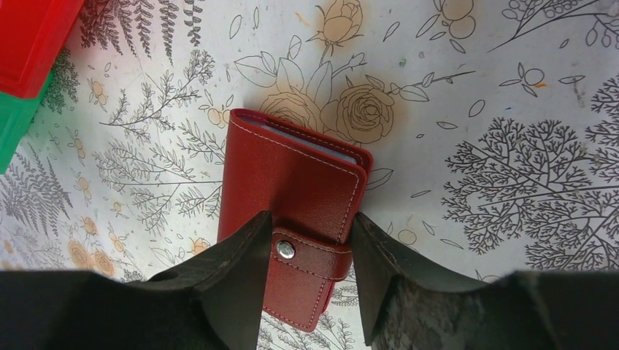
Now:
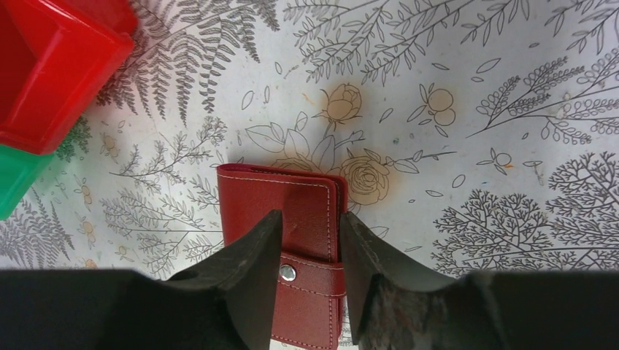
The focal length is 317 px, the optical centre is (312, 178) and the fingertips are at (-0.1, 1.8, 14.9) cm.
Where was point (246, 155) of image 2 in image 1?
[235, 93]
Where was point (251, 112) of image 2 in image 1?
[240, 41]
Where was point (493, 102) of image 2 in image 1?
[524, 2]
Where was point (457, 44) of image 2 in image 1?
out of view
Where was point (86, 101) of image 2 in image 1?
[62, 34]
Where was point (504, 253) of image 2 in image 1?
[528, 195]
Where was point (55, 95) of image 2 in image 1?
[25, 23]
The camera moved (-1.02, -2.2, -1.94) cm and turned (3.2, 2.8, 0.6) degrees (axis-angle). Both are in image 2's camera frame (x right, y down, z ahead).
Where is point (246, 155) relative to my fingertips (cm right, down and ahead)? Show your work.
Same point in image 1: (235, 93)
Lens distortion: small
Corrected for the turn = (235, 93) rotated by (-3.2, -2.8, -0.6) degrees = (219, 112)
Shift in y = 112 - 155 = -43 px
Pixels from centre = 112 - 178 = -66 px
Depth = (focal length × move down - pixels from centre × move ahead) / shift = (317 × (-2.2) - (-66) × (-1.94)) / (-43) = (-697.4 - 128.04) / (-43) = -825.44 / (-43) = 19.2 cm
Right of the camera = (x - centre x) × depth / focal length = (246 - 312) × 19.2 / 317 = -4.0 cm
Down from the camera = (y - centre y) × depth / focal length = (155 - 178) × 19.2 / 317 = -1.4 cm
Offset = (right, down, depth) - fingertips = (-4.0, -1.4, 19.2) - (-0.1, 1.8, 14.9) = (-3.9, -3.2, 4.3) cm
Between the fingers? no
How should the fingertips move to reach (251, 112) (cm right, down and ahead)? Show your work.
Same point in image 1: (240, 41)
Lens distortion: small
Corrected for the turn = (240, 41) rotated by (-3.2, -2.8, -0.6) degrees = (224, 61)
Shift in y = 61 - 112 = -51 px
Pixels from centre = 61 - 178 = -117 px
Depth = (focal length × move down - pixels from centre × move ahead) / shift = (317 × (-2.2) - (-117) × (-1.94)) / (-51) = (-697.4 - 226.98) / (-51) = -924.38 / (-51) = 18.1 cm
Right of the camera = (x - centre x) × depth / focal length = (251 - 312) × 18.1 / 317 = -3.5 cm
Down from the camera = (y - centre y) × depth / focal length = (112 - 178) × 18.1 / 317 = -3.8 cm
Offset = (right, down, depth) - fingertips = (-3.5, -3.8, 18.1) - (-0.1, 1.8, 14.9) = (-3.4, -5.6, 3.2) cm
Between the fingers? no
